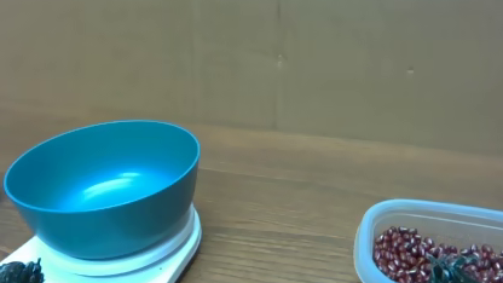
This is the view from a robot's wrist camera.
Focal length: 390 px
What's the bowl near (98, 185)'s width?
Best guess: 13.5 centimeters.
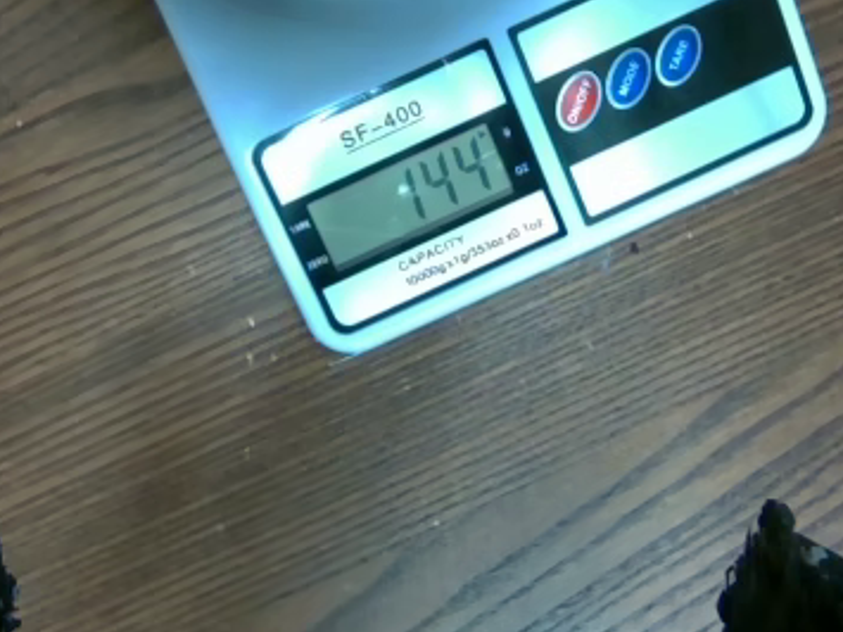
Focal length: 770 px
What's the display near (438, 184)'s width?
Best guess: 1.9 centimeters.
